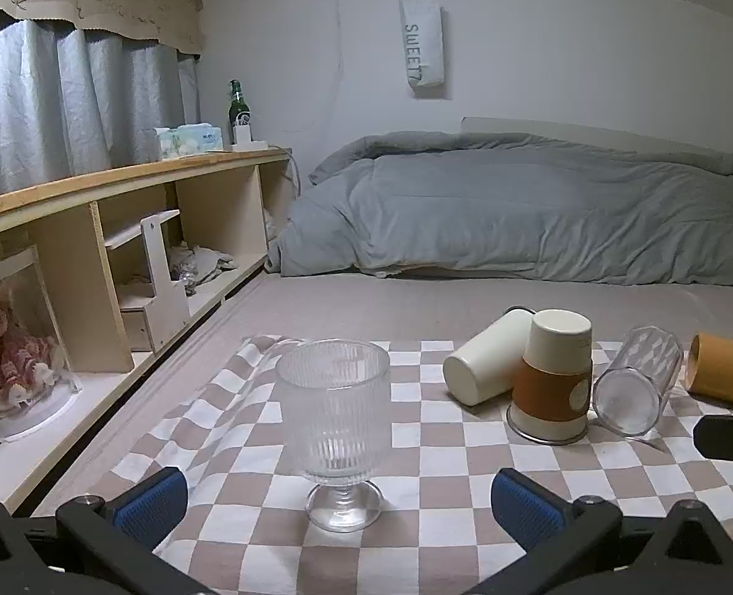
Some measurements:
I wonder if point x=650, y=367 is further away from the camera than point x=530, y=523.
yes
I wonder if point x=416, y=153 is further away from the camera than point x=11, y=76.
yes
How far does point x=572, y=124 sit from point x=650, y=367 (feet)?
~4.2 ft
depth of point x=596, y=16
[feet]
~4.0 ft
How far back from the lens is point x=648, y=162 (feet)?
~4.1 ft
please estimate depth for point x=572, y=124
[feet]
~4.5 ft
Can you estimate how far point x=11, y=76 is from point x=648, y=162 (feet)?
~5.6 ft
